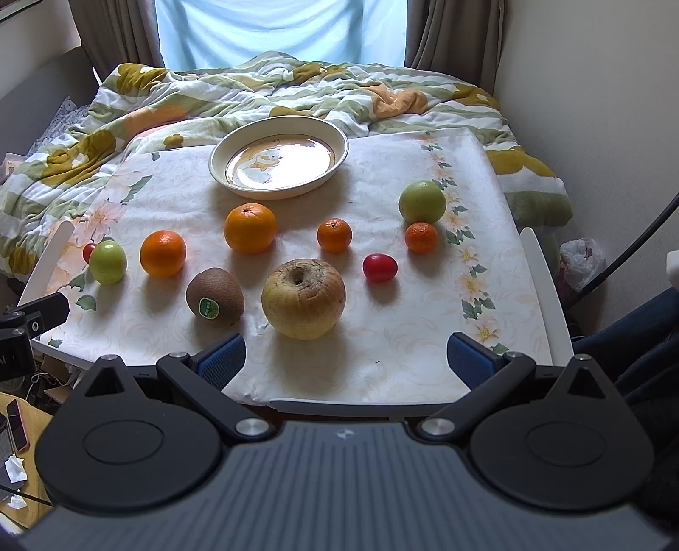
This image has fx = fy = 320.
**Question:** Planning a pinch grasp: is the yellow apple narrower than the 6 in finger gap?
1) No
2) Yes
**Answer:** 2

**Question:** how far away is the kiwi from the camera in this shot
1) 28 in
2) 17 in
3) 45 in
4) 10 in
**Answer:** 4

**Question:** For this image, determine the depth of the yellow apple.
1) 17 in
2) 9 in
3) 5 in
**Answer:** 2

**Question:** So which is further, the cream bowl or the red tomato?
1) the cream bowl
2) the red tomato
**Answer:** 1

